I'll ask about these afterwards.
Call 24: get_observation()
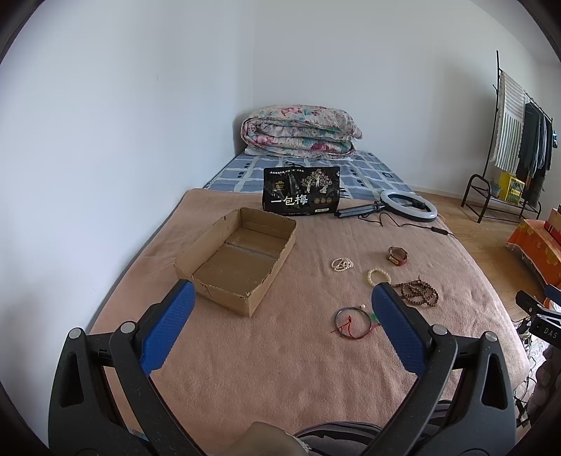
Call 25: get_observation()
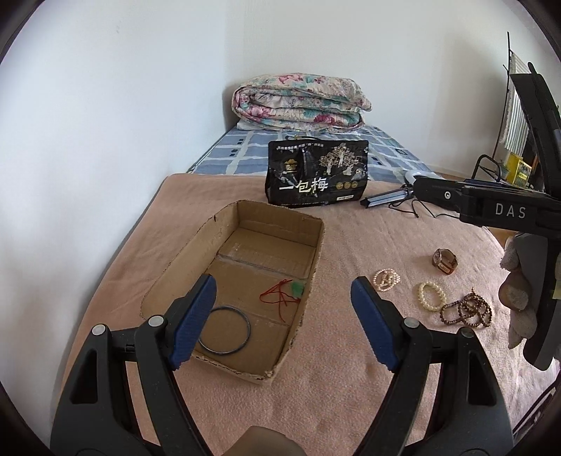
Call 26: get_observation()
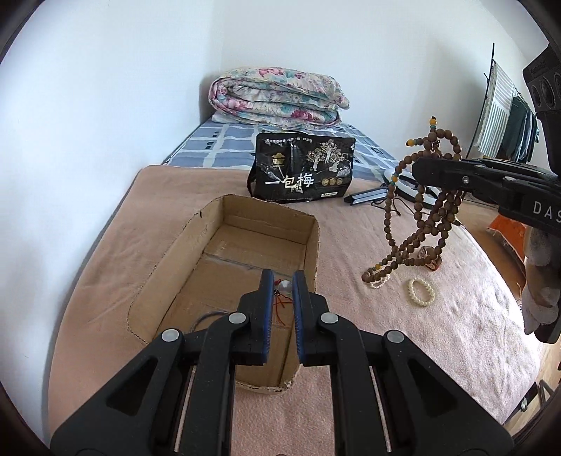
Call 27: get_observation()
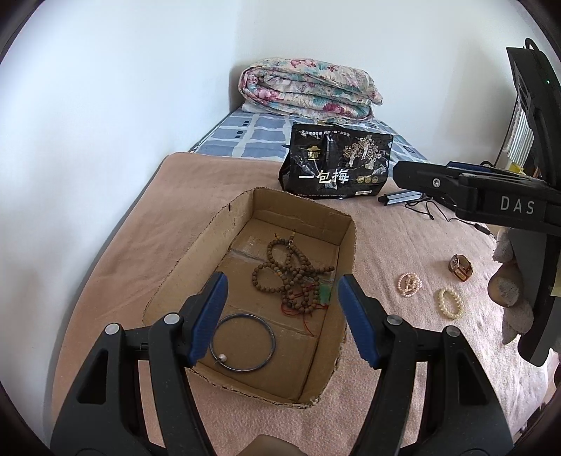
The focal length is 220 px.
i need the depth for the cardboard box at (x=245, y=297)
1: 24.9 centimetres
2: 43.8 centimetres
1
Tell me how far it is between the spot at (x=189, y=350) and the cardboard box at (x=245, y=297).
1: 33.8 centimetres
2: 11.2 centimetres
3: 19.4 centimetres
3
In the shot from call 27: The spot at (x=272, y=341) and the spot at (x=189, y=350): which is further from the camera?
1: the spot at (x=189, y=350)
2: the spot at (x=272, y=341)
2
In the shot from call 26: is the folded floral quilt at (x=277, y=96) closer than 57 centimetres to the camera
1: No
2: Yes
1
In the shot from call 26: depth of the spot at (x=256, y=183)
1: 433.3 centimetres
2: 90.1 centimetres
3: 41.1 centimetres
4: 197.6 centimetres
3
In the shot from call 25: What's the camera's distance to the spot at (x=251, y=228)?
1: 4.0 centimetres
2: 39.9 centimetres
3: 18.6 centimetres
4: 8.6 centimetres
2
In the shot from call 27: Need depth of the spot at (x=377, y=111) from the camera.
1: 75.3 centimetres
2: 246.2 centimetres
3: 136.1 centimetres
3
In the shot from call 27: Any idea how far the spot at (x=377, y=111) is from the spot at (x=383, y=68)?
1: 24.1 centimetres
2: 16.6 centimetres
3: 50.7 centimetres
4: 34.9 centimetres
4
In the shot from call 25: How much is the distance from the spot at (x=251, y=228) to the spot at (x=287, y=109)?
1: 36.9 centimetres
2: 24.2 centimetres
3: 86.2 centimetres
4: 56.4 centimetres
3
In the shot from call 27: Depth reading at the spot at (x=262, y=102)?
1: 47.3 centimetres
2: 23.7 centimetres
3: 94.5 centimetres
3
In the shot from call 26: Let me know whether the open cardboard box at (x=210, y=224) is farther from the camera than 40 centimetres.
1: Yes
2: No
2
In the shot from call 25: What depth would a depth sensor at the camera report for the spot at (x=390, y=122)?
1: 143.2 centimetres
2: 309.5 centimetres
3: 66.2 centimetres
1
